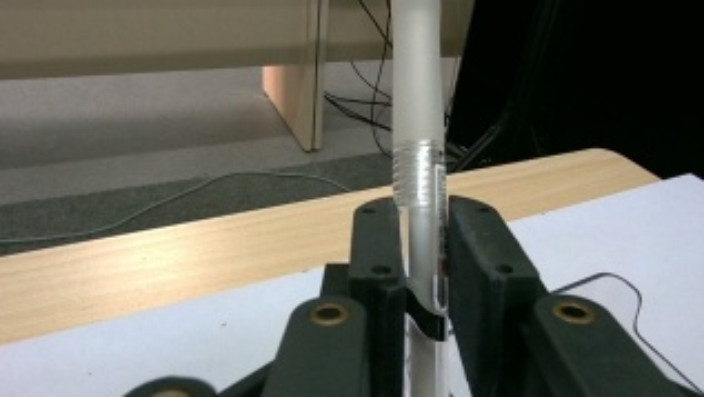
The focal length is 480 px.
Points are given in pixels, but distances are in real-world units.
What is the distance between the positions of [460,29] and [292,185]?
0.76 meters

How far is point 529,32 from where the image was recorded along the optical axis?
1.20 metres

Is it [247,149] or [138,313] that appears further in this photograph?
[247,149]

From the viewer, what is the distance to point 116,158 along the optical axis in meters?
1.62

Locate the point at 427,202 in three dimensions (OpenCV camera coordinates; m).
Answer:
(0.014, 0.001, 0.090)

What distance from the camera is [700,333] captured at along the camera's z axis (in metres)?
0.29

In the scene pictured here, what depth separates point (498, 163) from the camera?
1.42 m

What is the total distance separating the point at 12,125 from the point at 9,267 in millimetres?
1736

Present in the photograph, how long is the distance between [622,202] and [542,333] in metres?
0.41

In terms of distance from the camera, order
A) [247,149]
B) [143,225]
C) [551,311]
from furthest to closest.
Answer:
[247,149] > [143,225] > [551,311]

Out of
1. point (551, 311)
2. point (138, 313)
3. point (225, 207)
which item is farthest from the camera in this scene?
point (225, 207)

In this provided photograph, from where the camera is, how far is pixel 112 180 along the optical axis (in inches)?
59.82

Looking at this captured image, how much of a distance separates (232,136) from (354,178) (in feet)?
1.66

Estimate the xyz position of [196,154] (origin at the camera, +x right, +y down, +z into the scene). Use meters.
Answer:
(-0.528, -0.151, 1.684)

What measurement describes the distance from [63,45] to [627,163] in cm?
139.6

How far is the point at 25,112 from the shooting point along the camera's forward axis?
182.5 cm

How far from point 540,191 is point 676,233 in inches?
4.61

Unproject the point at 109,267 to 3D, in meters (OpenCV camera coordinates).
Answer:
(-0.159, 0.046, 0.326)

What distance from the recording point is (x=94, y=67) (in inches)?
54.64

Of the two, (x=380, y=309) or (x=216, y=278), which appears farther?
(x=216, y=278)

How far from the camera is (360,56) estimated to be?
1.63 meters

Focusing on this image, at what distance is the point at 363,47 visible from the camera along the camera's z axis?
1.61 meters

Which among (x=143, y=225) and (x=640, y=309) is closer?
(x=640, y=309)
